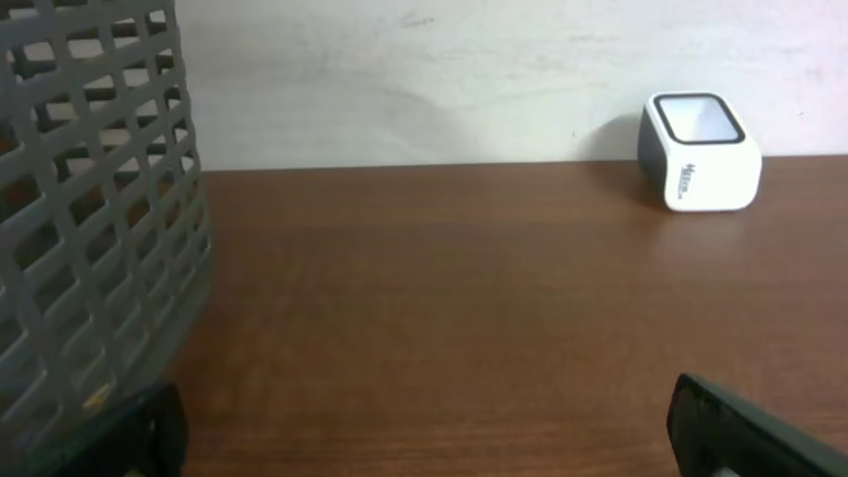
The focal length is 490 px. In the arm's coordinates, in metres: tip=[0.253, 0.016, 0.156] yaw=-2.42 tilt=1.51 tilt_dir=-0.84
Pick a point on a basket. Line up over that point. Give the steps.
Basket: at (49, 216)
Spot straight below the gripper: below the picture
Error right in the picture ≈ -0.166 m
Error up in the picture ≈ 0.118 m
Picture right, in the arm's axes = (cos(yaw), sin(yaw)) = (cos(-2.42), sin(-2.42)) = (-0.751, -0.661)
Picture up, in the arm's axes = (-sin(yaw), cos(yaw)) = (0.661, -0.751)
Move = error right × picture right + error up × picture up = -0.166 × (-0.751, -0.661) + 0.118 × (0.661, -0.751) = (0.203, 0.021) m
Goal = tip + move = (0.253, 0.016) + (0.203, 0.021) = (0.456, 0.037) m
Distance to move = √(0.203² + 0.021²) = 0.204 m
Lined up before the move (within 0.02 m)? 0.204 ≥ 0.02, so no
